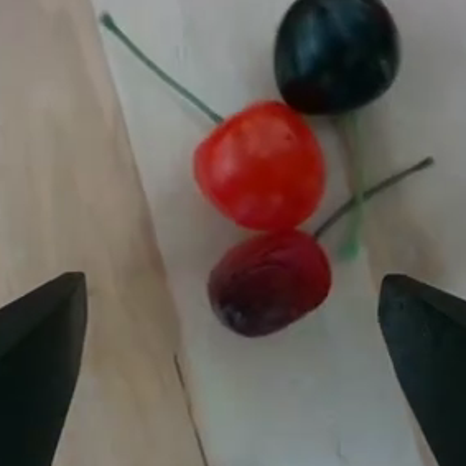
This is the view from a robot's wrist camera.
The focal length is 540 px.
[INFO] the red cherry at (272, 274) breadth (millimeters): 24
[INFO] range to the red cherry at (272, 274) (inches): 4.0
